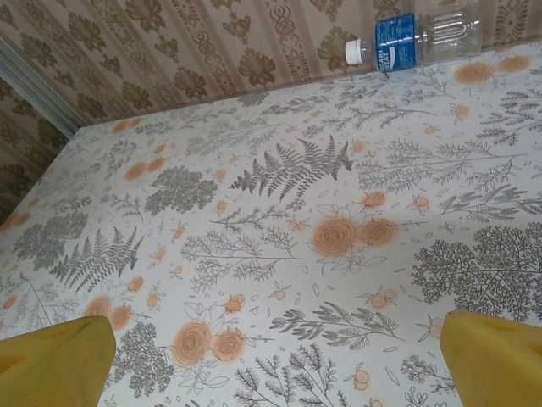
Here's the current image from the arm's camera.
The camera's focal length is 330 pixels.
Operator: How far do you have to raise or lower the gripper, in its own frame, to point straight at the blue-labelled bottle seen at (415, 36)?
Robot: 8.7 cm up
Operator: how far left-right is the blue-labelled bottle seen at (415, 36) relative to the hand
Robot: 17.3 cm to the right
